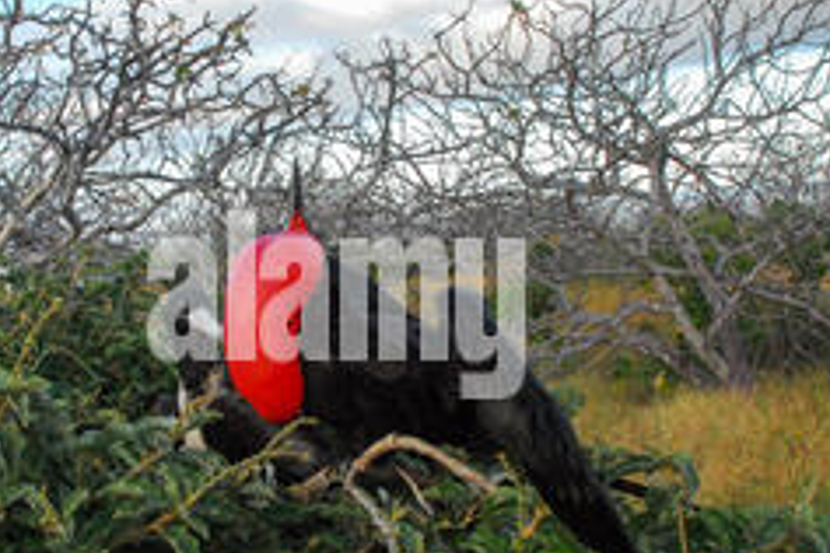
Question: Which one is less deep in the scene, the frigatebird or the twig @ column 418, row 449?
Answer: The twig.

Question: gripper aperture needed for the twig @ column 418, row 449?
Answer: Roughly 0.013 metres.

